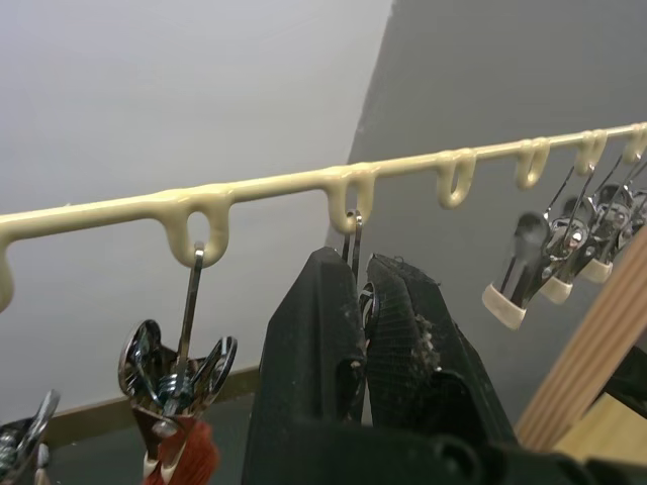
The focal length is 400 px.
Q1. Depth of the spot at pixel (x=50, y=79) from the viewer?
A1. 48.1 cm

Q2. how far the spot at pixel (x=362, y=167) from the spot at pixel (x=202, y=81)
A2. 53.4 cm

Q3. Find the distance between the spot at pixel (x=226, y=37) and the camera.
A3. 54.8 cm

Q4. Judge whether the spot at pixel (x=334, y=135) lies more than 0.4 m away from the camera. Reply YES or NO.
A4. YES

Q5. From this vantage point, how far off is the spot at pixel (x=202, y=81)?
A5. 57.2 cm

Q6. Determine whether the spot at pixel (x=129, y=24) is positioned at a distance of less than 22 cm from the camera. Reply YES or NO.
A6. NO

